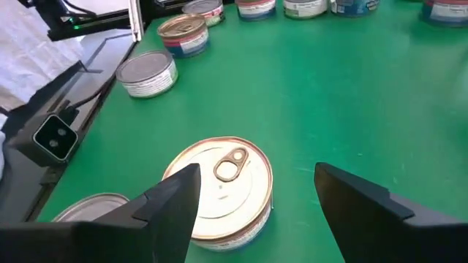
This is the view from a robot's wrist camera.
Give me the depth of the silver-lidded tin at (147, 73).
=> about 339 mm
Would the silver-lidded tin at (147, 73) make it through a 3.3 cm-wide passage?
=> no
